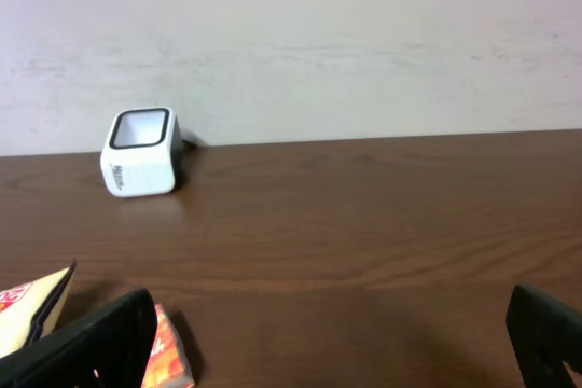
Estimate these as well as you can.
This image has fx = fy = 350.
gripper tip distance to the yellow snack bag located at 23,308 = 10.9 inches.
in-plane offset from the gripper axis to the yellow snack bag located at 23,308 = 8.8 inches to the left / 4.4 inches down.
